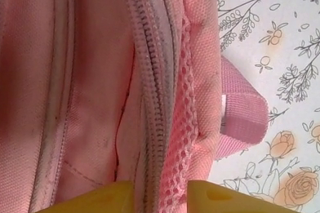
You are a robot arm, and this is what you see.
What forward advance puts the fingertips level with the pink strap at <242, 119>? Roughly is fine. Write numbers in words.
eight centimetres
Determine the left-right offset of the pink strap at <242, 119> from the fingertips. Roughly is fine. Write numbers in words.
right five centimetres
